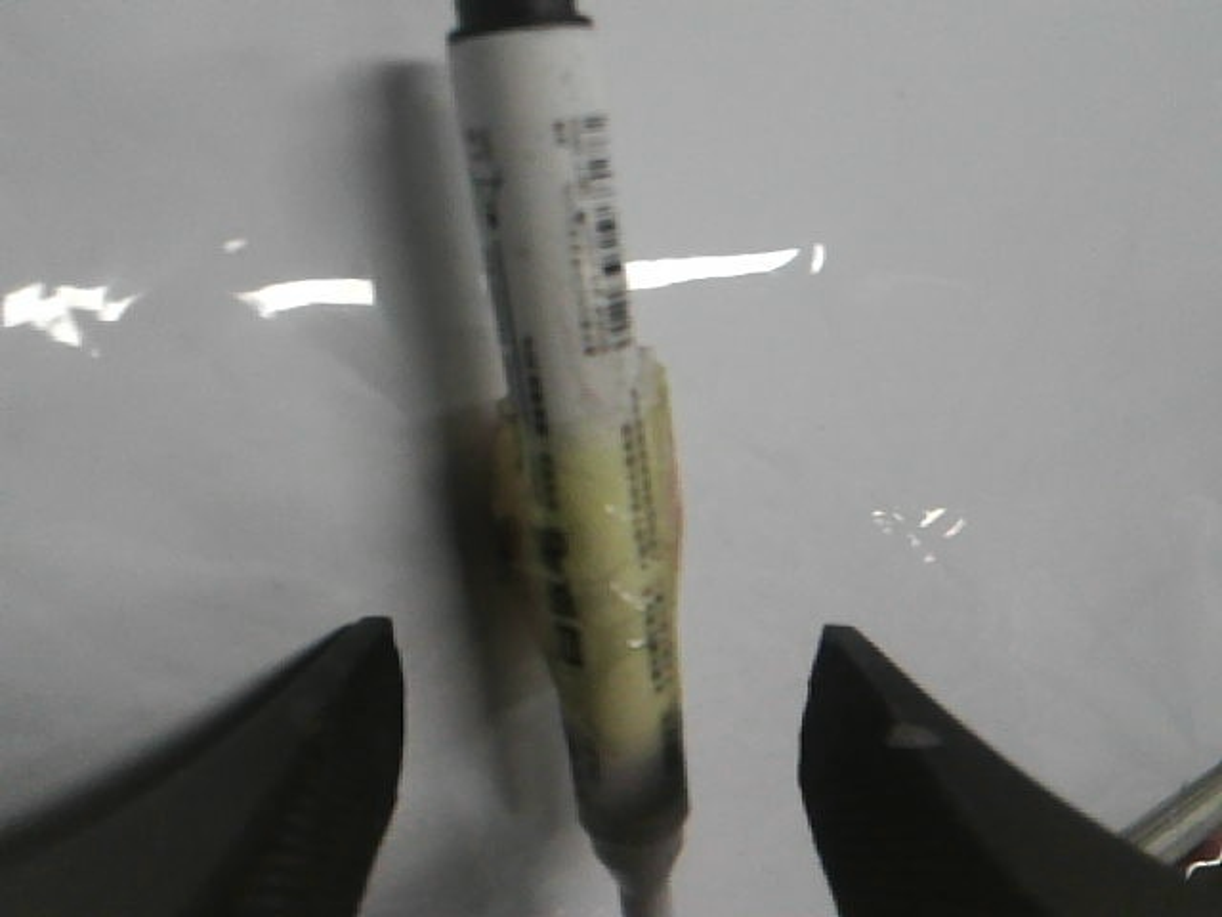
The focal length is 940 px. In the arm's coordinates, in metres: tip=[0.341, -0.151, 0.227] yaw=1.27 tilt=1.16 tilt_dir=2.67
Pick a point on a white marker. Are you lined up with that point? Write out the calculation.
White marker: pixel (587, 488)
Where the gripper would land if lowered straight down: (601, 696)
Offset right in the image ≈ -0.012 m
Offset up in the image ≈ 0.014 m
Image right, in the arm's axes = (cos(yaw), sin(yaw)) = (cos(1.27), sin(1.27)) = (0.296, 0.955)
Image up, in the arm's axes = (-sin(yaw), cos(yaw)) = (-0.955, 0.296)
Move = offset right · image right + offset up · image up = -0.012 · (0.296, 0.955) + 0.014 · (-0.955, 0.296) = (-0.017, -0.007) m
Goal = tip + move = (0.341, -0.151) + (-0.017, -0.007) = (0.324, -0.158) m
Distance to move = √((-0.017)² + (-0.007)²) = 0.018 m
Lined up (within 0.02 m)? 0.018 < 0.02, so yes
